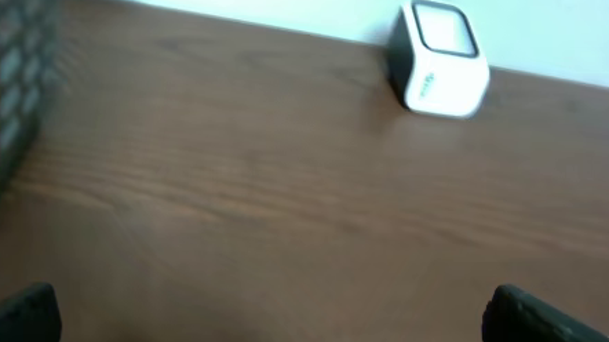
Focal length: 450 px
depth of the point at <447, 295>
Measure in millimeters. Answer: approximately 317mm
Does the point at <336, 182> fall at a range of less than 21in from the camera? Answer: yep
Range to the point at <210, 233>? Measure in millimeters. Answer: approximately 300mm
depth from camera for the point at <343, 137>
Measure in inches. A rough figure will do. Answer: approximately 17in
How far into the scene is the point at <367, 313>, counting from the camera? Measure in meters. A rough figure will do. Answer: approximately 0.29m
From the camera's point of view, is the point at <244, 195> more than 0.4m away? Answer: nope
